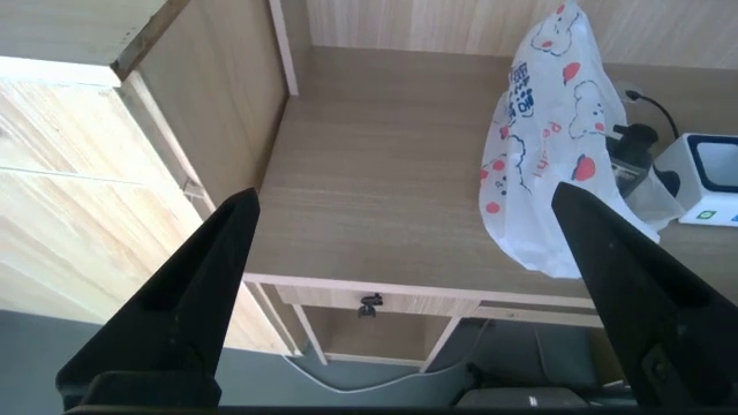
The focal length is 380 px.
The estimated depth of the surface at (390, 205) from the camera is 52.9 cm.
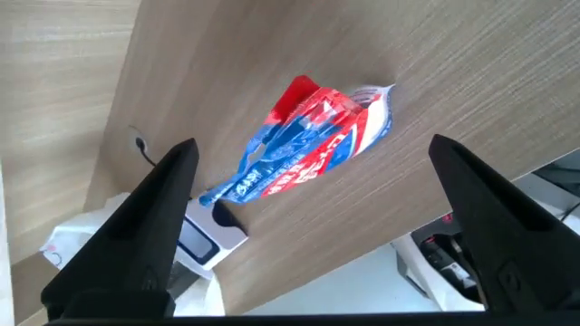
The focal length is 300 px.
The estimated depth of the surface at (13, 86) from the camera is 38.4 cm.
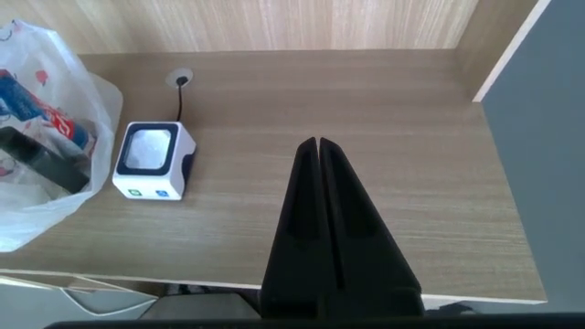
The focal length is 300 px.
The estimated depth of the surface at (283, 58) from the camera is 63.7 cm.
